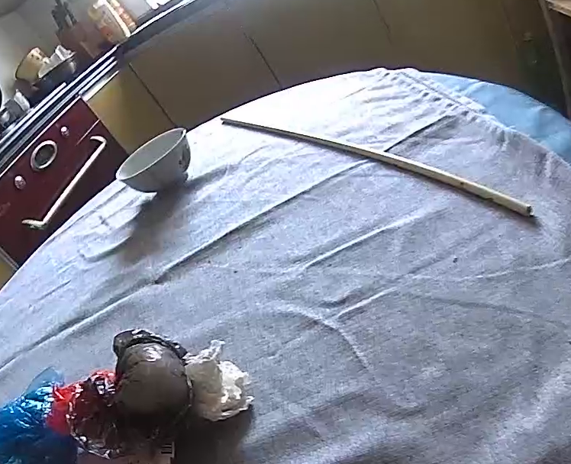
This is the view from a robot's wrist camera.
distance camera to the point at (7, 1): 1610 millimeters.
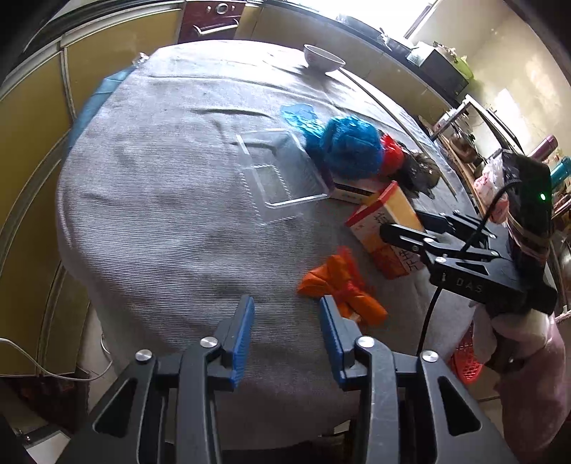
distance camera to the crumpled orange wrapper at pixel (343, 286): 164 millimeters.
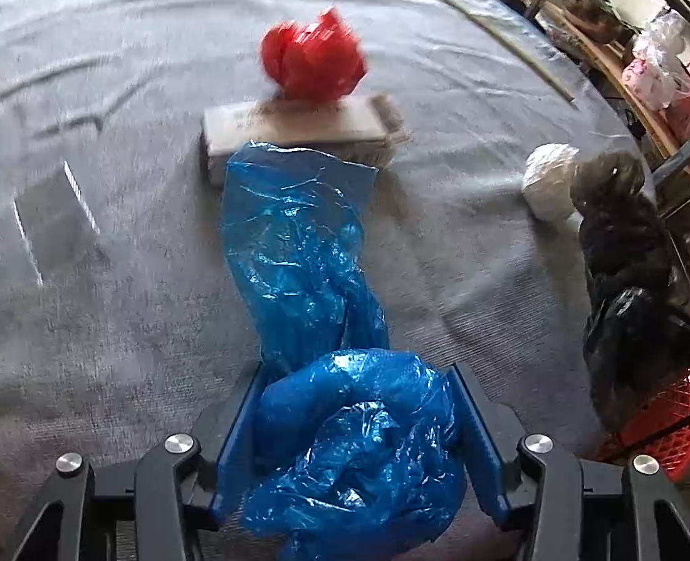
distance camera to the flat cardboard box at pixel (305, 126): 201 millimeters.
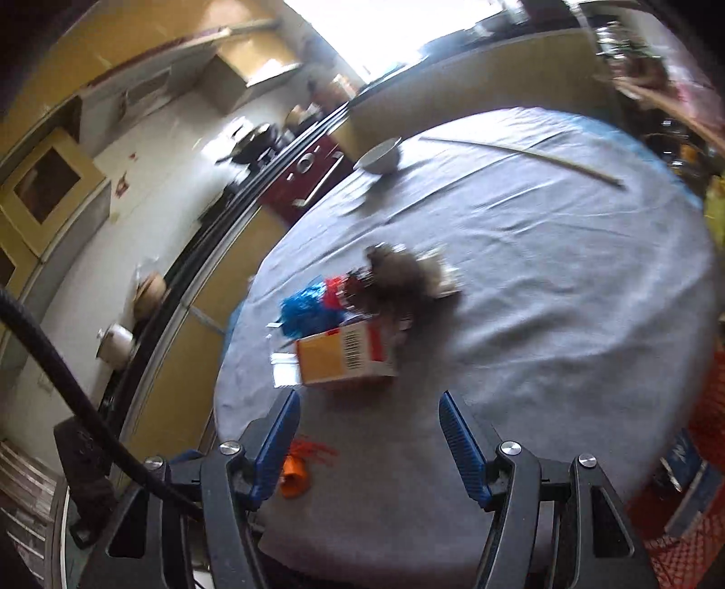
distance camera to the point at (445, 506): 161 millimeters.
